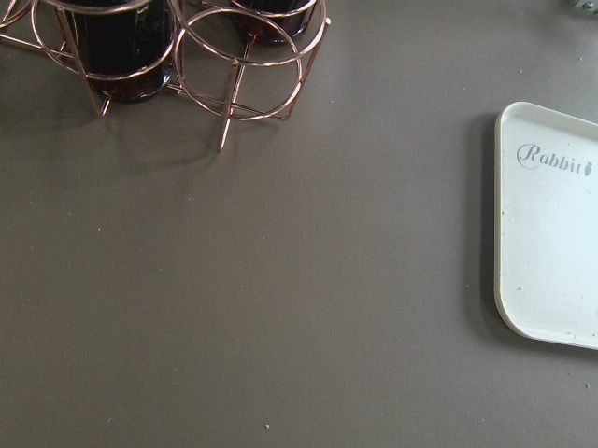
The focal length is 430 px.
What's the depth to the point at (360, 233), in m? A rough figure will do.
approximately 0.35 m
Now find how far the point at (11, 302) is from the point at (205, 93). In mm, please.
approximately 201 mm
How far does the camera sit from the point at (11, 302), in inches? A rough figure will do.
approximately 11 in
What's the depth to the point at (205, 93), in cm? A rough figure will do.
approximately 35 cm
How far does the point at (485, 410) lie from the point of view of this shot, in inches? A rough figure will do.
approximately 13 in
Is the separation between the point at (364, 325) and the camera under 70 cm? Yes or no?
yes
